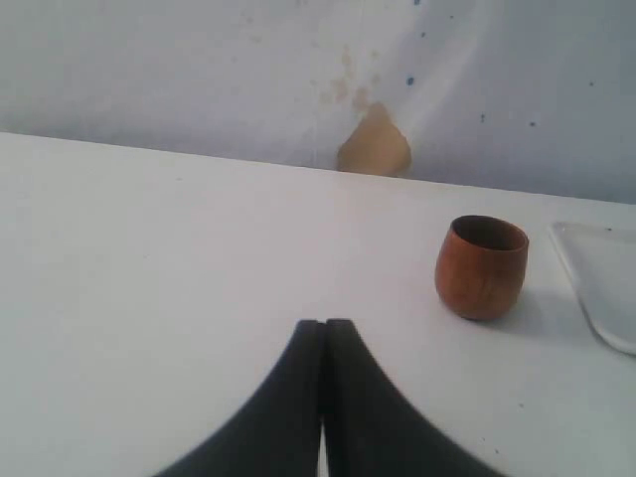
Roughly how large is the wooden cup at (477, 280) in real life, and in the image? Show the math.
Physical span: about 8.1 cm
Opposite edges: (468, 319), (493, 218)
Span in the image = sqrt((493 - 468)^2 + (319 - 218)^2) = 104 px
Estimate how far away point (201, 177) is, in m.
0.575
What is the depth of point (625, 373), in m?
0.333
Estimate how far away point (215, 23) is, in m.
0.571
